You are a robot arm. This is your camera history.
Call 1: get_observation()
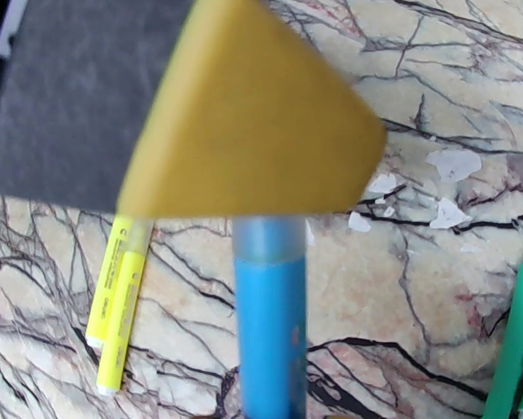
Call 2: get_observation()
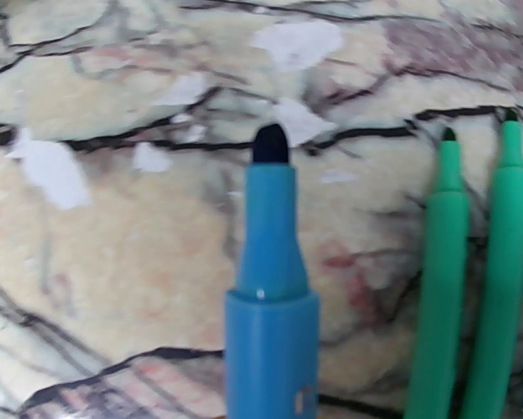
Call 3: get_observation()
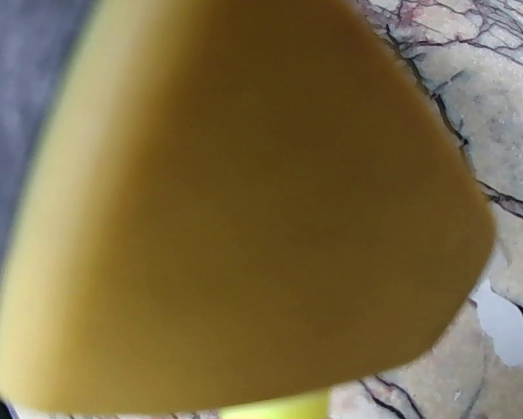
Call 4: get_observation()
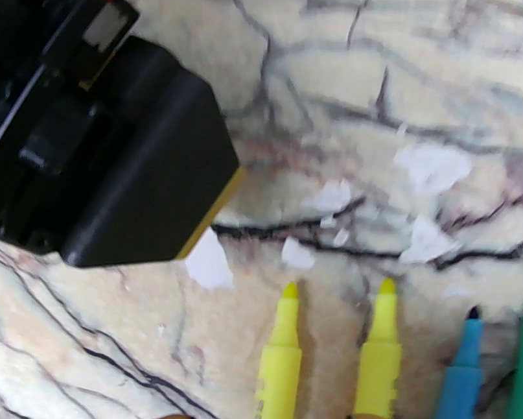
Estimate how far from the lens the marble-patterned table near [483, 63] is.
It's roughly 20.5 centimeters from the lens.
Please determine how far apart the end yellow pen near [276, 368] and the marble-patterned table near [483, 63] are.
Around 18.7 centimeters.
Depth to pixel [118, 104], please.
10.1 centimeters or so.
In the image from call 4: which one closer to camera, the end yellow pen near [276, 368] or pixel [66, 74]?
It looks like pixel [66, 74] is nearer.
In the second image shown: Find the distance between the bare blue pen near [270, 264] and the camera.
It's roughly 6.2 centimeters from the lens.
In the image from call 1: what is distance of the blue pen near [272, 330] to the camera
Close to 8.2 centimeters.
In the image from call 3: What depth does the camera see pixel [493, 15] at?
Pixel [493, 15] sits about 26.1 centimeters away.
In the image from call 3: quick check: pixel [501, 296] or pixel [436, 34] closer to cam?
Pixel [501, 296] is nearer.
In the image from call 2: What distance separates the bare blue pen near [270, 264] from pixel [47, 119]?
Estimated: 15.2 centimeters.
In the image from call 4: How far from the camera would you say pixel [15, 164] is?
Around 8.1 centimeters.
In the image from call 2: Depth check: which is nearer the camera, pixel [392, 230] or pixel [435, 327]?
Should be pixel [435, 327].
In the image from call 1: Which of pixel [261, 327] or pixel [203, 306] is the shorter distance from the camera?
Should be pixel [261, 327].
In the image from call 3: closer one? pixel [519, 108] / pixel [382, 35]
Pixel [519, 108] is nearer.
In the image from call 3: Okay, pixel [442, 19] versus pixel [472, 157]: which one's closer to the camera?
The closer one is pixel [472, 157].
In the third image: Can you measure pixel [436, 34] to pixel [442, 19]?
About 1.8 centimeters apart.
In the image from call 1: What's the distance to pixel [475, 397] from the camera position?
It's about 19.6 centimeters away.
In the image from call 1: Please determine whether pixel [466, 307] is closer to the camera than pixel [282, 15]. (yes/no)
yes
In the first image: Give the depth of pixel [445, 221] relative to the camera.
Its depth is about 24.5 centimeters.
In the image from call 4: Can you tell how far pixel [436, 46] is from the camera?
Roughly 21.4 centimeters from the viewpoint.
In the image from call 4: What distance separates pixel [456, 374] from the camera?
14.2 centimeters or so.
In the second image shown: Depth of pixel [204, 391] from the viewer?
The depth is 14.1 centimeters.
